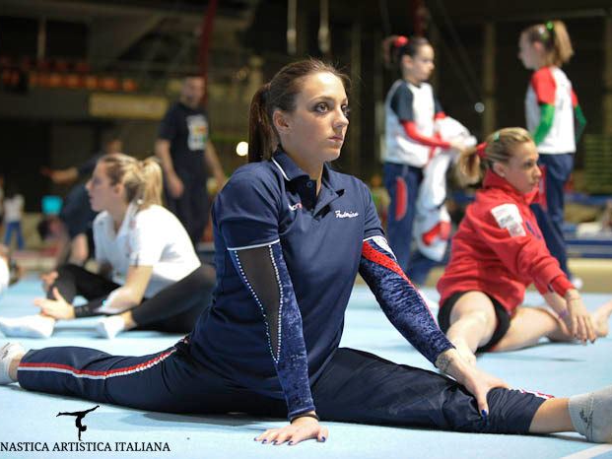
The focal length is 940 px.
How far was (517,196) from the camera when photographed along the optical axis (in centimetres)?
334

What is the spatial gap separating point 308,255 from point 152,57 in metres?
15.0

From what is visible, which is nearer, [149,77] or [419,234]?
[419,234]

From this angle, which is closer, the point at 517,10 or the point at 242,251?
the point at 242,251

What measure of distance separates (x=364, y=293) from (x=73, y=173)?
10.1 ft

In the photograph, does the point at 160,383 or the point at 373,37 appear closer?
the point at 160,383

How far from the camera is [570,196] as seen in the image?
13.7 m

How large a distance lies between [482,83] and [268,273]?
1892cm

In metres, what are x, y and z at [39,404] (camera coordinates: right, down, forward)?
(-0.66, 0.43, 2.33)

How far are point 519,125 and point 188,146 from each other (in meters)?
14.5

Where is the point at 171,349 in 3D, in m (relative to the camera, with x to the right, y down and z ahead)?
(-0.31, 0.28, 2.17)

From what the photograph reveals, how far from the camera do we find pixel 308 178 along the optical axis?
2.04 metres

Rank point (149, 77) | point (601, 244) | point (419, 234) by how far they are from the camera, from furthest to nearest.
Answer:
point (149, 77) → point (601, 244) → point (419, 234)

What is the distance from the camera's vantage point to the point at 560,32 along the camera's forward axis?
4.97 meters

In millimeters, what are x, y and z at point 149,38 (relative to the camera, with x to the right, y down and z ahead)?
(-2945, -3585, 17721)

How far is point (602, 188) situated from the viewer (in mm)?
16537

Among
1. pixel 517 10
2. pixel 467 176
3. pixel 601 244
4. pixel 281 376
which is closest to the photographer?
pixel 281 376

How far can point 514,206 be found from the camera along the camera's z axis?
324 cm

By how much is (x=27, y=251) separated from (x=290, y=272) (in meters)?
12.3

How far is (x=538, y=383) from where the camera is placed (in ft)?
8.95

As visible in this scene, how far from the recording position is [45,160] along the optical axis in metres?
17.6

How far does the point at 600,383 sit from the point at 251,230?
1360mm

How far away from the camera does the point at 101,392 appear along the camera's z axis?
2312 millimetres
